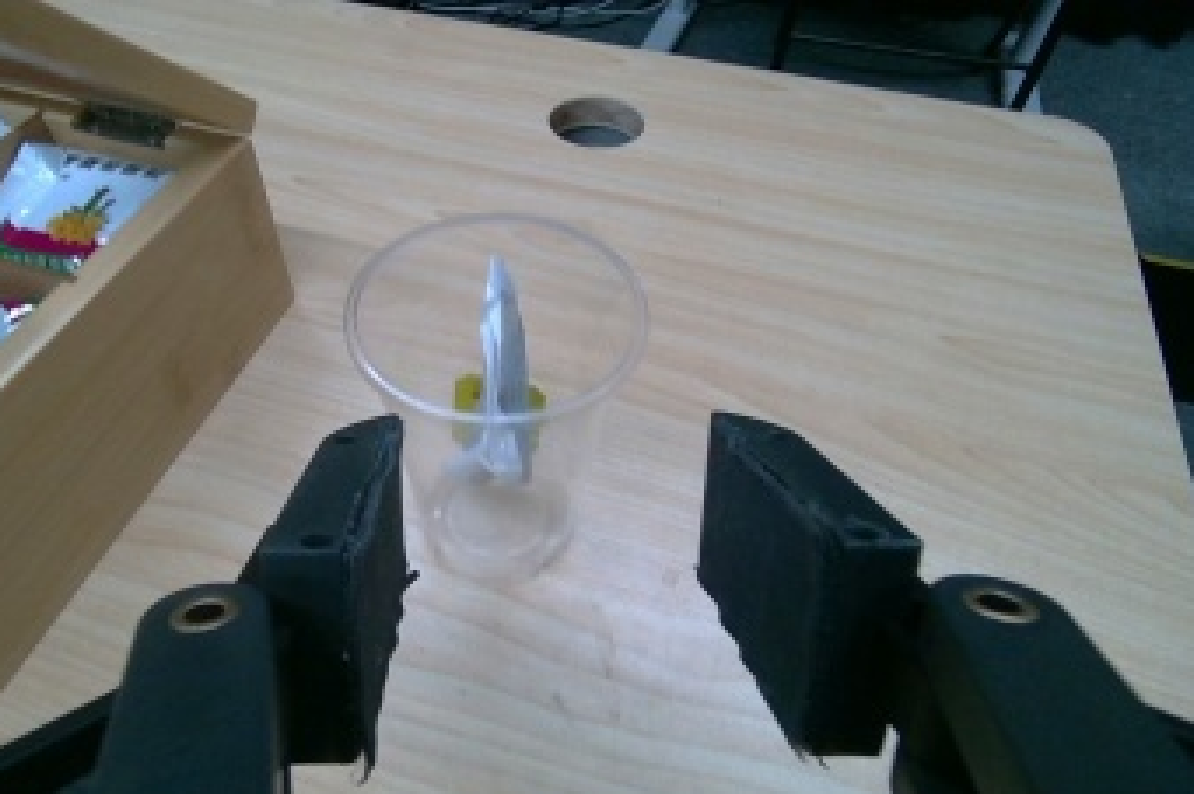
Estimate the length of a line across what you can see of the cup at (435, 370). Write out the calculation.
Real size ≈ 6.0 cm
Opposite edges: (343, 336), (592, 429)
Size in pixels = √((592 − 343)² + (429 − 336)²) = 266 px
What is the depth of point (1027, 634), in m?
0.061
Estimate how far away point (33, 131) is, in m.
0.266
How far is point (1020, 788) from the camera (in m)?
0.049
